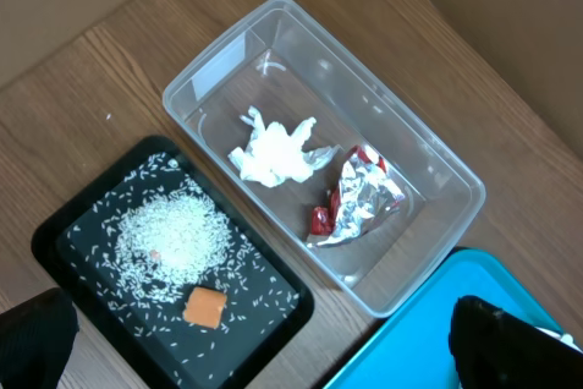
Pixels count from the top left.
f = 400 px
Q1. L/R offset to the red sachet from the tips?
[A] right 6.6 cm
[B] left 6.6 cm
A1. A

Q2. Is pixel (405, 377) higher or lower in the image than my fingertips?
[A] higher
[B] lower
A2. B

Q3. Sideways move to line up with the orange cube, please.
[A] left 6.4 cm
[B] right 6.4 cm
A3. A

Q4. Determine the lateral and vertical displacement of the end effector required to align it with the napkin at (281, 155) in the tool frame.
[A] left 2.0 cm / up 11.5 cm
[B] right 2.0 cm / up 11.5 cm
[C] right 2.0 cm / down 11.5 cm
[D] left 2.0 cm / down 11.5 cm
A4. C

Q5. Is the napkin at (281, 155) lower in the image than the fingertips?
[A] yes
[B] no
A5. B

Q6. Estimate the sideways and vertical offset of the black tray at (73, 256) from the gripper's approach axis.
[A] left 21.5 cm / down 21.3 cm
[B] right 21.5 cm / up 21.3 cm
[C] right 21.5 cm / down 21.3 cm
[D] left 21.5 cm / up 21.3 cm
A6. A

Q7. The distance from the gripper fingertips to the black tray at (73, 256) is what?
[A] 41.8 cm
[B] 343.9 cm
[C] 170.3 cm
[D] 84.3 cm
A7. A

